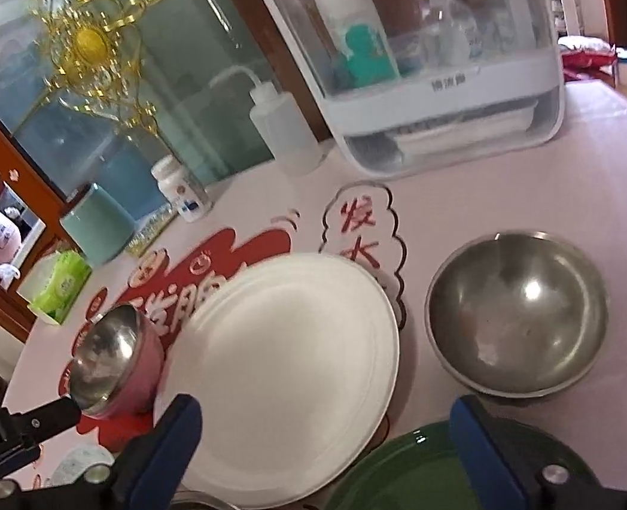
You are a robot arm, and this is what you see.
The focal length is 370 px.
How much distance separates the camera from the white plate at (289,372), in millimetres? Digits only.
283
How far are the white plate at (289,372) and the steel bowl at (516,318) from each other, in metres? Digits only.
0.177
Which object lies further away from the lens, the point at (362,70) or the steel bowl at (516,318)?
point at (362,70)
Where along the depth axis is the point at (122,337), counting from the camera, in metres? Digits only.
0.331
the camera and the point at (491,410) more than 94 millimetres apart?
yes
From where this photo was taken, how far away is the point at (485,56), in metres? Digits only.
0.273
